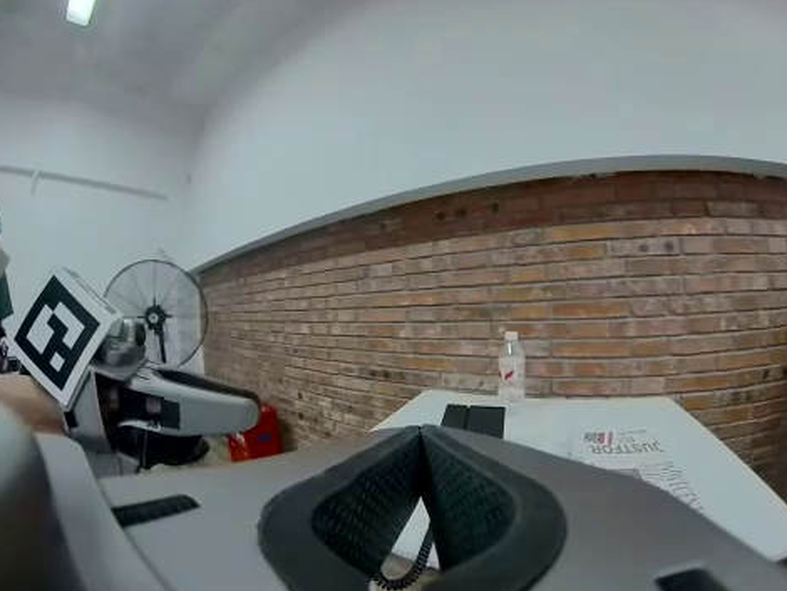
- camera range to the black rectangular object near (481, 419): 17.7 inches
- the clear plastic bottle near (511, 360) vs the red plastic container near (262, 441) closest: the clear plastic bottle
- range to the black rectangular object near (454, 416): 18.6 inches
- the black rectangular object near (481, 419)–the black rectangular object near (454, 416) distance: 2.1 inches
